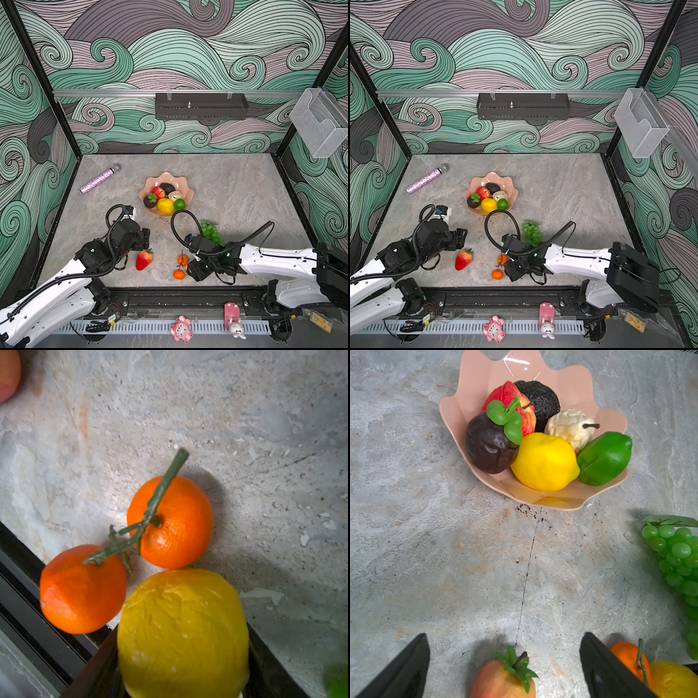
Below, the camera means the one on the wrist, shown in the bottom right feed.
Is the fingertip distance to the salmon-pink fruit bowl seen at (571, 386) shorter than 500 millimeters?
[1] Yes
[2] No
1
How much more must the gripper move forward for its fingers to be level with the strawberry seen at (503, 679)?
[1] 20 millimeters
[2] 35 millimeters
2
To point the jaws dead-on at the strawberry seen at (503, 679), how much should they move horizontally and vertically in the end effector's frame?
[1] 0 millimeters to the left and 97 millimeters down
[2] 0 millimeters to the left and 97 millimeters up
1
